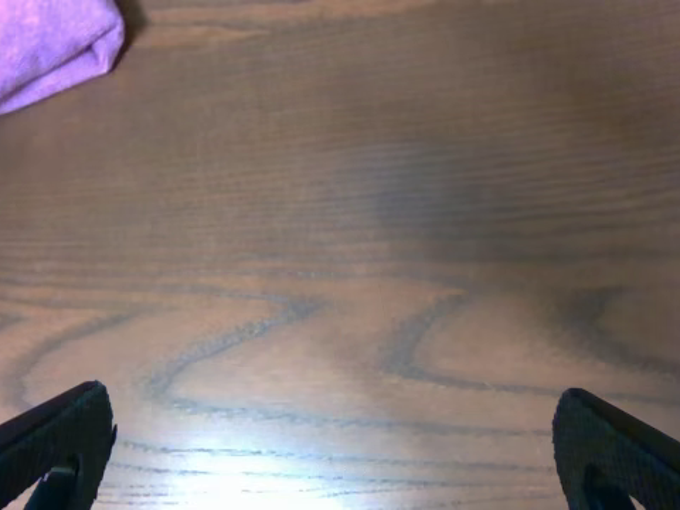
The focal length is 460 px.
In this image, the spot at (241, 27) is behind the spot at (496, 383) by roughly 6.1 cm.
From the viewpoint of this photo, the spot at (388, 381) is 24.8 cm away.
From where the picture was taken, the spot at (571, 30) is about 27.2 cm away.
The distance from the camera to the spot at (626, 72) is 26.3 cm.
The range from the camera to the spot at (556, 60) is 27.0 cm.
The real-world distance between the spot at (496, 383) and the spot at (626, 72) is approximately 19.1 cm.
